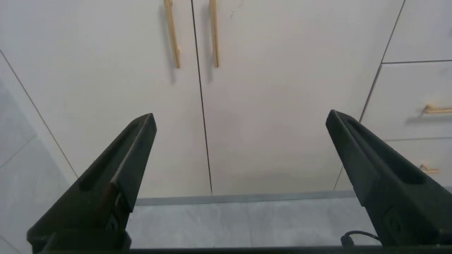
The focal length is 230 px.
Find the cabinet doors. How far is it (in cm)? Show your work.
Pixel: (205, 92)
Endpoints: (203, 97), (366, 97)
Span in the image = 366 - 203 = 163 px
Actual span ≈ 39.9 cm
Depth = focal length · actual span / span in the image = 230 · 39.9 / 163 = 56.3 cm
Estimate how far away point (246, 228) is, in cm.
78.3
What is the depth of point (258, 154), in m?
0.660
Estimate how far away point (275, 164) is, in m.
0.685
